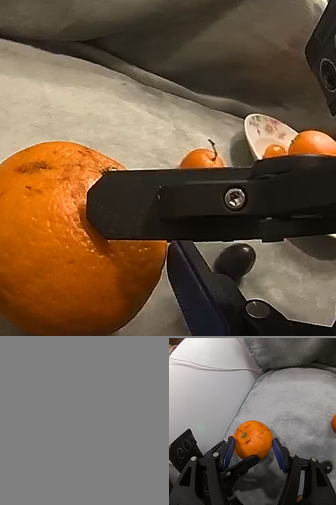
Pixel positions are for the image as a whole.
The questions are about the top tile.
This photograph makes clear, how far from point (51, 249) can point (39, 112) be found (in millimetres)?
168

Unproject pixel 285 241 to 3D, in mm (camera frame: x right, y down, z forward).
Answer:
(107, 64, 287)

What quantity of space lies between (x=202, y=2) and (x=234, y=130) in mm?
149

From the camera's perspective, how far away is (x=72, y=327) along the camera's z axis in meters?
0.097

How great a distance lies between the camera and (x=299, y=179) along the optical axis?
77 millimetres

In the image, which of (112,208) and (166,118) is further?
(166,118)

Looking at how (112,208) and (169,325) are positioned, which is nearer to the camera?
(112,208)

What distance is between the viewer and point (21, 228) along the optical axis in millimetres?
91

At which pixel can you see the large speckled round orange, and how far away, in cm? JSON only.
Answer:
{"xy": [66, 243], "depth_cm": 9.3}

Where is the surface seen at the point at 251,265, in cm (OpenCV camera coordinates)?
(5.9, 6.4, 21.8)

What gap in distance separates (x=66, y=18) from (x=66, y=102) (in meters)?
0.092

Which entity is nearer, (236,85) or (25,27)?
(25,27)

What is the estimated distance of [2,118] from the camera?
209mm

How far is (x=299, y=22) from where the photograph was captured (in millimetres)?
361

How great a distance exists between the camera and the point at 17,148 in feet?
0.651

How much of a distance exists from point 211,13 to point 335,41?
8.92 inches

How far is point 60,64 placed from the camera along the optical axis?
0.297 m

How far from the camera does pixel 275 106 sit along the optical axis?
18.34 inches
